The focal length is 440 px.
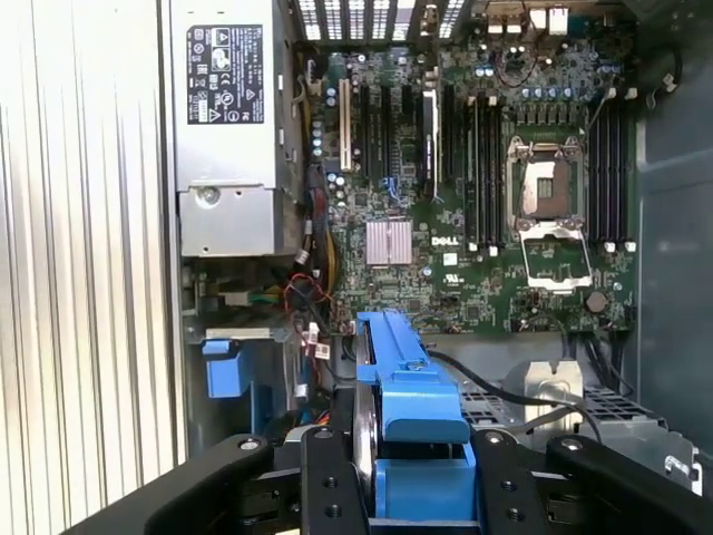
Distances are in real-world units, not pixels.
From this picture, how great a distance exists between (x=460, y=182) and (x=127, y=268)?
35.7 centimetres

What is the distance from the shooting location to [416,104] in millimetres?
434

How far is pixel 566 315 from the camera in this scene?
44.8cm

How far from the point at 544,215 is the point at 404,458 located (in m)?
0.393

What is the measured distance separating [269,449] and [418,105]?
0.358m

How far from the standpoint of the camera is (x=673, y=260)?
1.290 feet

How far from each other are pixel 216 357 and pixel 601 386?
1.298 ft

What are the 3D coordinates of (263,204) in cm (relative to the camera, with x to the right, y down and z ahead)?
(-6.2, -4.6, 29.5)

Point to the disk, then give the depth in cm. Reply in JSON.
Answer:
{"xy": [407, 385], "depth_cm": 10.8}

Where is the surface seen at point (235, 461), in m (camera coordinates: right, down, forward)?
(-0.027, 0.042, 0.098)

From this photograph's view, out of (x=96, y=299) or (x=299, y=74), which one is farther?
(x=96, y=299)

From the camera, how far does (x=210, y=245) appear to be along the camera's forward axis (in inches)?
11.67

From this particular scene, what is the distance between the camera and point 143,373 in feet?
1.535

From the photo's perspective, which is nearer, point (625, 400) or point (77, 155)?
point (625, 400)

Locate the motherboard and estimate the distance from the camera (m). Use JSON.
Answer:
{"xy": [479, 190], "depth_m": 0.435}

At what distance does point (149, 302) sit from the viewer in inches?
18.40

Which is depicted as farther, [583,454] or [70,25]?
[70,25]

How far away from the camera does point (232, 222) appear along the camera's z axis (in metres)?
0.295

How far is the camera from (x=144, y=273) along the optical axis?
465 mm
